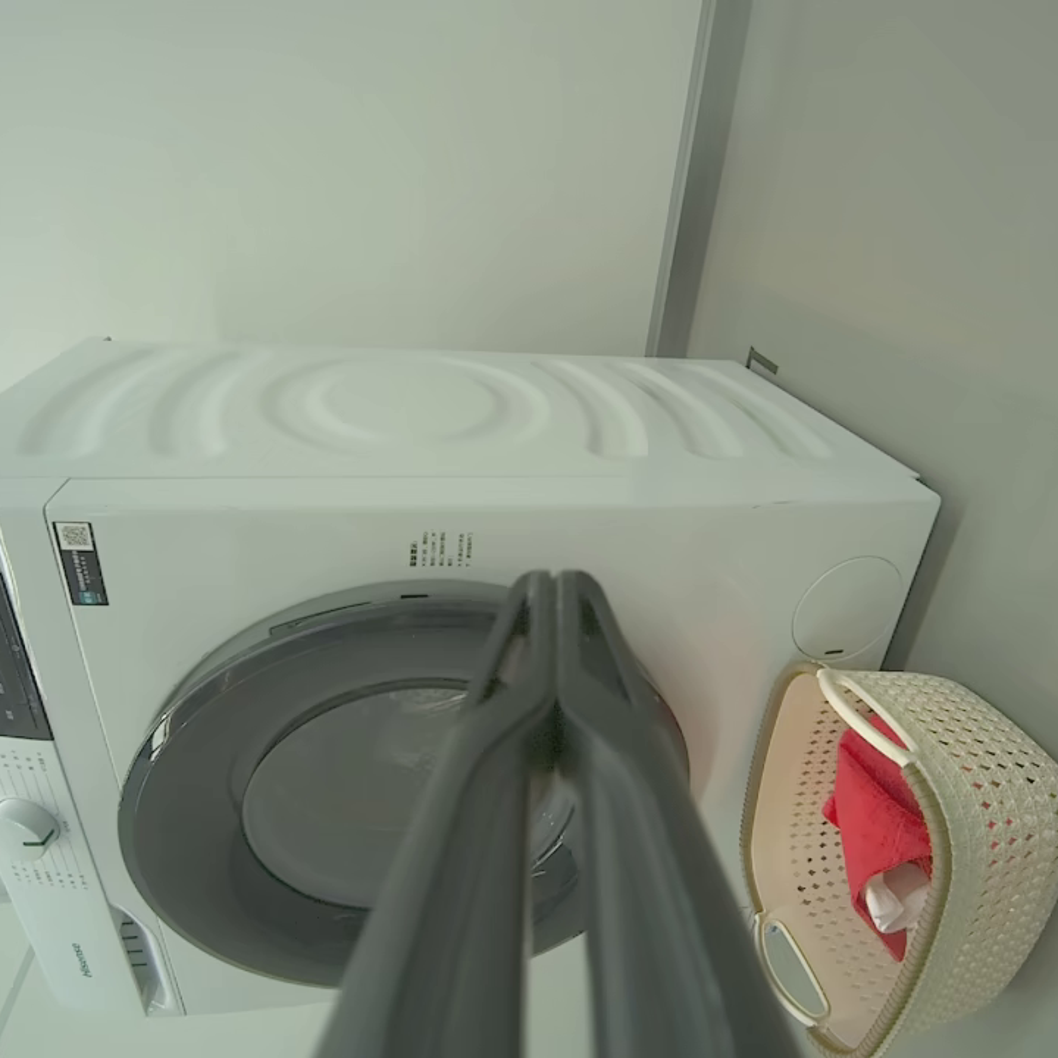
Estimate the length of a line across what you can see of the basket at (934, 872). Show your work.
Physical size ≈ 25.2 cm
Edge pixels: (742, 841), (1057, 893)
Size in pixels = sqrt((1057 - 742)^2 + (893 - 841)^2) = 319 px
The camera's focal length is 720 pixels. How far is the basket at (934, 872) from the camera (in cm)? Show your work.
Distance from the camera = focal length * physical size / size in pixels = 720 * 25.2 / 319 = 56.9 cm
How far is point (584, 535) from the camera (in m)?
0.510
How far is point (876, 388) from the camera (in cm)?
69.9
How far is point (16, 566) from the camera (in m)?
0.442
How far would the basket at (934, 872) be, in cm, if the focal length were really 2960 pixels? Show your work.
Distance from the camera = focal length * physical size / size in pixels = 2960 * 25.2 / 319 = 233.8 cm
